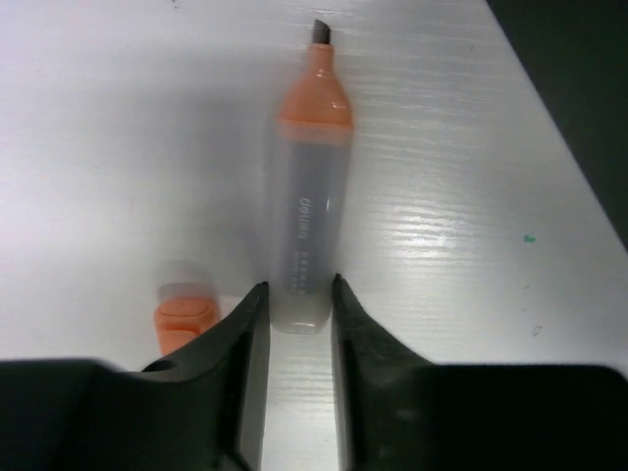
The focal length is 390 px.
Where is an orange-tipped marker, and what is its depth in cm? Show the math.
Location: (305, 195)
Endpoints: (289, 331), (321, 21)
Size in pixels = sqrt((321 - 289)^2 + (331 - 21)^2) = 312 px
True size: about 10.5 cm
Distance from the camera = focal length * true size / size in pixels = 390 * 10.5 / 312 = 13.1 cm
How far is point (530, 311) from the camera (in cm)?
15.9
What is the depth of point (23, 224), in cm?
13.7
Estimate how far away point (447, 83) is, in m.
0.118
